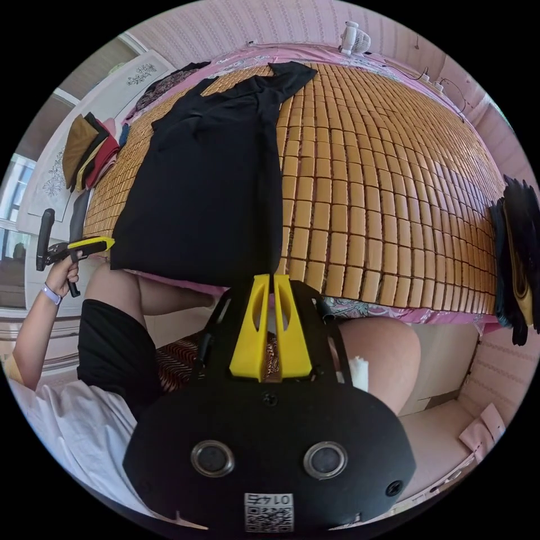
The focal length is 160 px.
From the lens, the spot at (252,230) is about 0.19m away.
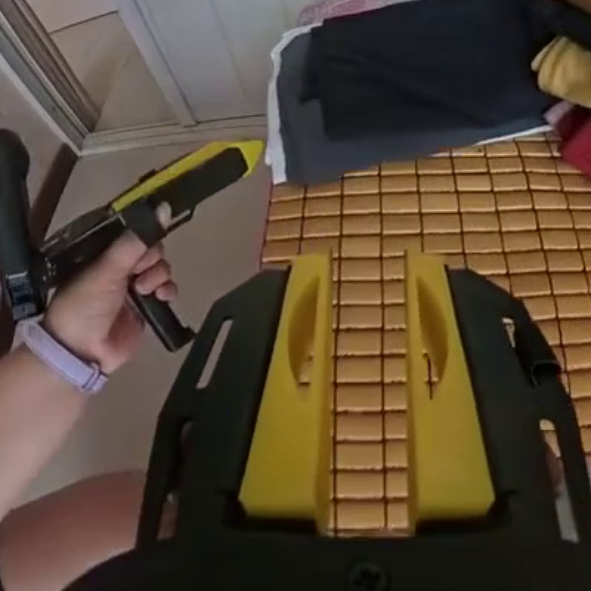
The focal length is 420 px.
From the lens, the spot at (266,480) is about 0.07m away.
